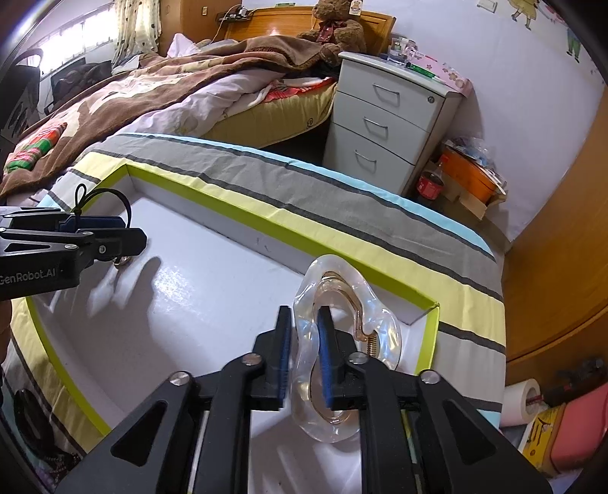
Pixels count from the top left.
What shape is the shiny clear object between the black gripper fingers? A wavy-edged oval ring
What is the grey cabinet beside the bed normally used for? Storing things in drawers
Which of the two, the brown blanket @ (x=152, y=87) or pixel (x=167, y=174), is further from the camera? The brown blanket @ (x=152, y=87).
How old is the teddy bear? The teddy bear's age can't be told from the photo.
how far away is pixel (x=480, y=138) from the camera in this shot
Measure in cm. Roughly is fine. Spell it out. Seventy-five centimetres.
